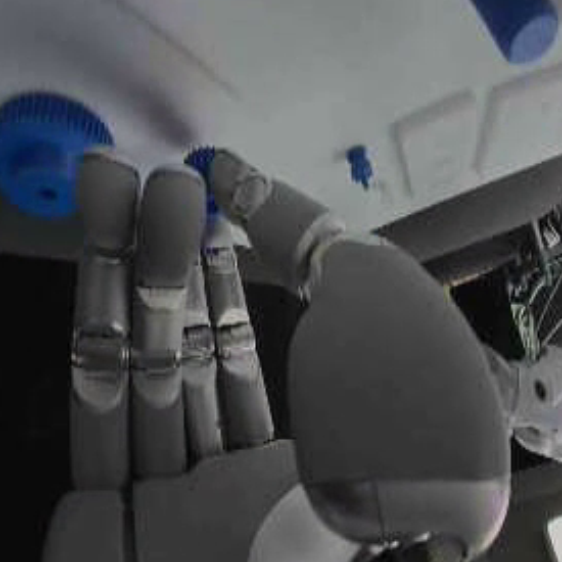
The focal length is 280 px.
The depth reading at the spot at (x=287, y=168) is 16.4 cm.
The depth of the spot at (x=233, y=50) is 8.3 cm.
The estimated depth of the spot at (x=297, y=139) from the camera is 14.1 cm.
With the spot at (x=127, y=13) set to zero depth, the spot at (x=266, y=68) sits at 3.4 cm.
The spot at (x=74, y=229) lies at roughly 16.6 cm from the camera.
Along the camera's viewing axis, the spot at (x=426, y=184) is 20.9 cm out.
